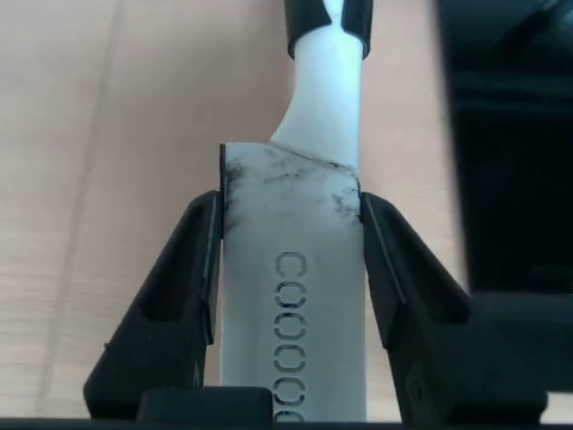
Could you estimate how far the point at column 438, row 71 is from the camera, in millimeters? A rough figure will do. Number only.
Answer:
241
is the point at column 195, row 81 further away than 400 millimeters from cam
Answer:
Nope.
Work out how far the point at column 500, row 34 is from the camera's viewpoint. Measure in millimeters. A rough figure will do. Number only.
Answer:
253
